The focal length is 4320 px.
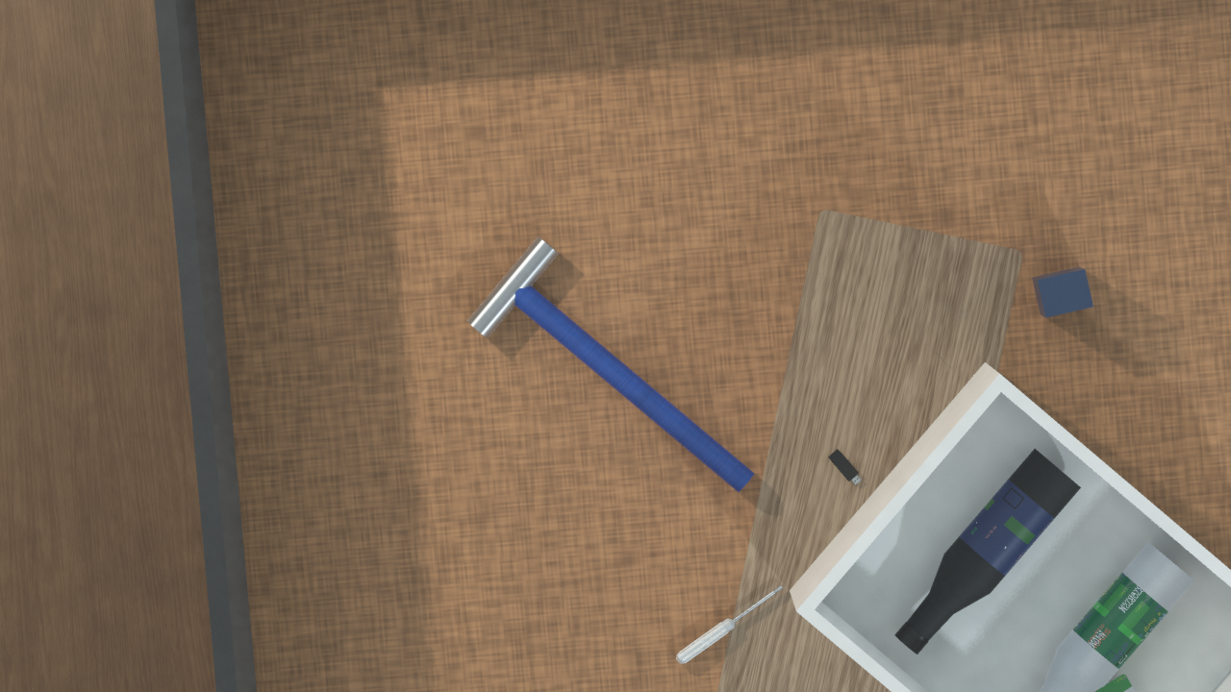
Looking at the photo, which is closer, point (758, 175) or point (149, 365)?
point (758, 175)

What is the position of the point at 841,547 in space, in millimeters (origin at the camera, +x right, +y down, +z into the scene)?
(220, 196, 4198)

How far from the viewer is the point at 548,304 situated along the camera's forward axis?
4.27m

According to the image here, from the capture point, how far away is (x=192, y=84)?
4.19 metres

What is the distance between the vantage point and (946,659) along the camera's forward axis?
14.146ft

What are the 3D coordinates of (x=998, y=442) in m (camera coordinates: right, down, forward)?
(0.382, 0.096, 4.298)

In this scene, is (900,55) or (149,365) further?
(149,365)

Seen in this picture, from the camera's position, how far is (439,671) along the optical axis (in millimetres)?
4317

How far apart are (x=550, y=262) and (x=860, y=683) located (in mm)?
523

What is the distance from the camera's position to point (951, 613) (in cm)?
426.9

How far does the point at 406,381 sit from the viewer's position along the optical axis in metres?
4.30

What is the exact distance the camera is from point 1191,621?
4309mm

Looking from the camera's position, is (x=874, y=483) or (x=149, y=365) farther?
(x=149, y=365)

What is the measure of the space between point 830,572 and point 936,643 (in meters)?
0.22

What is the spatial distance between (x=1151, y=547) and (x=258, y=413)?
0.90 metres

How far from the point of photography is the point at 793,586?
14.113 ft

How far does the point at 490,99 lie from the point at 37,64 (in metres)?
1.03
